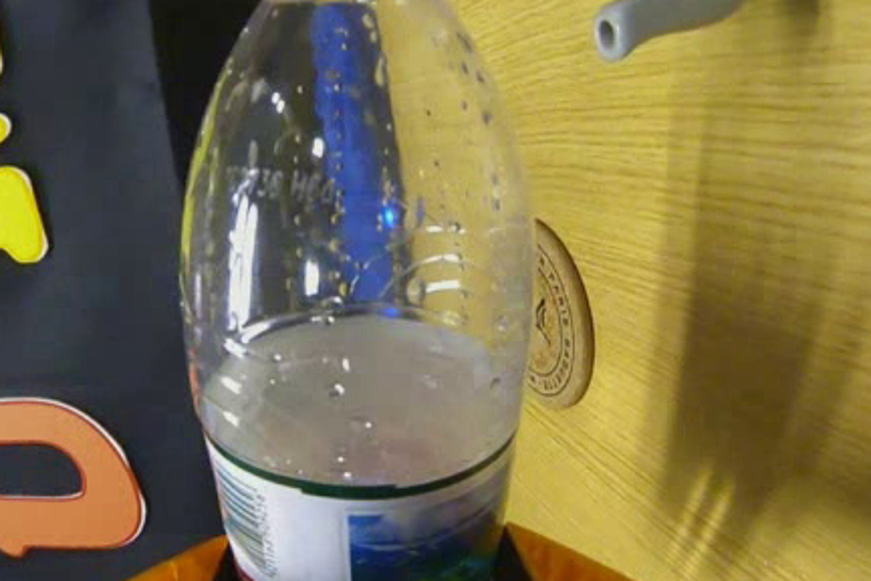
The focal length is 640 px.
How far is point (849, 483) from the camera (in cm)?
14.4
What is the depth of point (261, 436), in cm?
9.5
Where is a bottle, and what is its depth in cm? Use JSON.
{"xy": [353, 222], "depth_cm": 8.8}
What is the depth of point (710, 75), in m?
0.176
